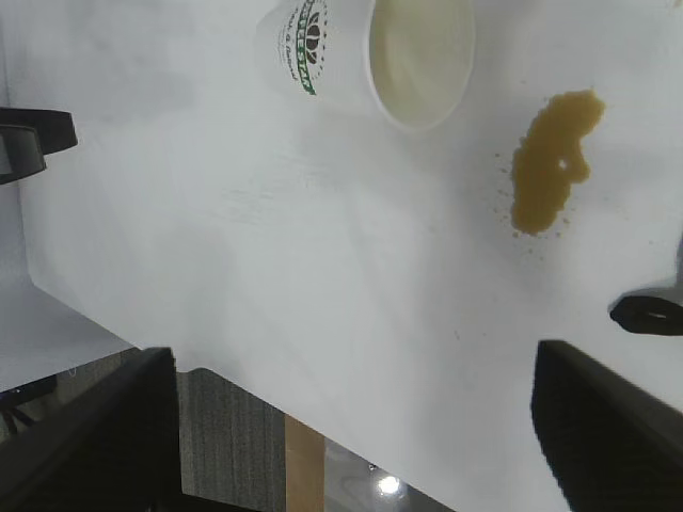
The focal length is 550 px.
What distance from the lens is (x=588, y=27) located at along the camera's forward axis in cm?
26.7

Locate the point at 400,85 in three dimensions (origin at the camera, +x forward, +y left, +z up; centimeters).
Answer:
(33.5, -3.4, 9.6)

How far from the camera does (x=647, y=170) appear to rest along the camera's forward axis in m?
0.261

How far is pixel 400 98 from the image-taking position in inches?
13.24

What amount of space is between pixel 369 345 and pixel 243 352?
13.7cm

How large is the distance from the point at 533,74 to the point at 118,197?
417 mm

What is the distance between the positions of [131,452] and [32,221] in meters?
0.675

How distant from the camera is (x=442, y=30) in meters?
0.313

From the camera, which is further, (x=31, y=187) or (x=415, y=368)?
(x=31, y=187)

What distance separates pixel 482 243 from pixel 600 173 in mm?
73

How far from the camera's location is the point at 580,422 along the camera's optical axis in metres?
0.100

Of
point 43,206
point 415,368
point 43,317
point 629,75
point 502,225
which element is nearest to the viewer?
point 629,75

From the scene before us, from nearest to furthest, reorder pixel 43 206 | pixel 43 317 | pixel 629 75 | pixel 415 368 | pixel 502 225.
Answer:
pixel 629 75, pixel 502 225, pixel 415 368, pixel 43 206, pixel 43 317

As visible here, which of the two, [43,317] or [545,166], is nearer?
[545,166]

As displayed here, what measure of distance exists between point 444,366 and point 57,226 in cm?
50.1

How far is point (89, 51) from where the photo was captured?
542mm

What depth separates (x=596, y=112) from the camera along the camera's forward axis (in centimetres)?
27.0

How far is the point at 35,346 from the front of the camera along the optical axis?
2.609 feet

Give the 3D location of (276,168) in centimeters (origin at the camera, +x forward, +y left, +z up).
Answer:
(41.0, 5.1, 5.7)

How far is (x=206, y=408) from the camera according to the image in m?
1.936

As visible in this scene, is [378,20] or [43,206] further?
[43,206]

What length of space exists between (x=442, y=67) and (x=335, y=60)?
0.262 feet

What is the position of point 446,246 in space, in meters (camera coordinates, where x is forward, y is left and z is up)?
(0.333, -0.062, -0.002)
